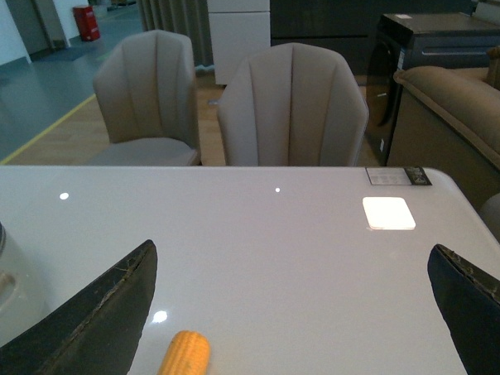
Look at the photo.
Q1. What's the approach distance from the fingertips to the corn at (186, 358)?
[1] 4.8 centimetres
[2] 14.1 centimetres
[3] 8.2 centimetres
A1. 2

Q2. Do the fingers need to come up or go down in the wrist cam's view to aim at the corn at (186, 358)?
[1] up
[2] down
A2. 2

Q3. How far should you strafe to line up with the corn at (186, 358)?
[1] right by 9.6 centimetres
[2] left by 9.6 centimetres
A3. 2

